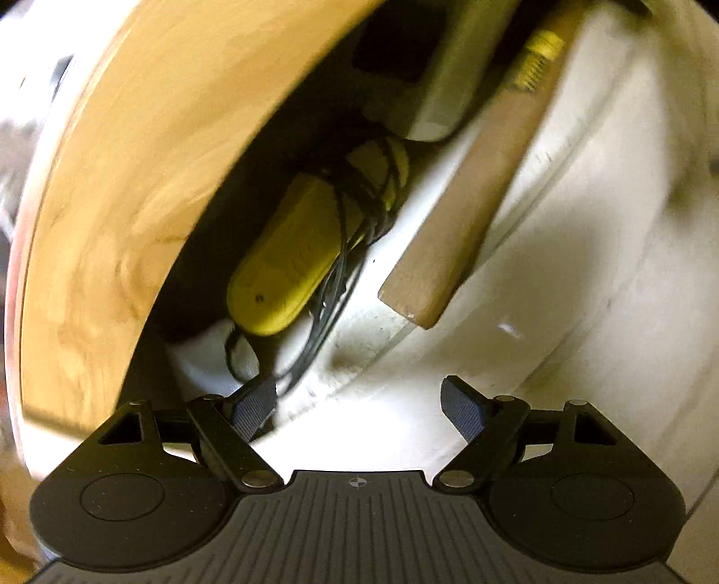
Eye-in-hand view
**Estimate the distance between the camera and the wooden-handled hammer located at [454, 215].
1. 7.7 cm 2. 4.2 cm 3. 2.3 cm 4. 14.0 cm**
4

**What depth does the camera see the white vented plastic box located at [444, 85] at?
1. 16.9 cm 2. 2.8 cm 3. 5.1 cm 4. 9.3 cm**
1

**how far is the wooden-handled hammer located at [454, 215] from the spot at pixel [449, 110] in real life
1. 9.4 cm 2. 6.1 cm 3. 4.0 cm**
1

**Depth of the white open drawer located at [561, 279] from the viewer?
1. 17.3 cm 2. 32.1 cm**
1

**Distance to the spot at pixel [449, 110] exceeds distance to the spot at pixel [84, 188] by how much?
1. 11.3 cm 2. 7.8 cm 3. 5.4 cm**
1

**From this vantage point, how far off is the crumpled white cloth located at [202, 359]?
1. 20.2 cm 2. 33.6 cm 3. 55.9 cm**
1

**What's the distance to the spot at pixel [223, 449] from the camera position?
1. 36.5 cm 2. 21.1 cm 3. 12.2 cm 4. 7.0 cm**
4

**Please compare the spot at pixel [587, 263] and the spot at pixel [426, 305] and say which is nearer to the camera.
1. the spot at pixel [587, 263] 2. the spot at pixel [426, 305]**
2

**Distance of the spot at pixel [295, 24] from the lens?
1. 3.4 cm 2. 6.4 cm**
2

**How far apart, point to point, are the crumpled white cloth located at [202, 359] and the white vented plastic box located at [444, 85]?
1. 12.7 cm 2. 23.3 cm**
2

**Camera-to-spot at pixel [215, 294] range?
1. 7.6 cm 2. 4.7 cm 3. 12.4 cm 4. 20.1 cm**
4

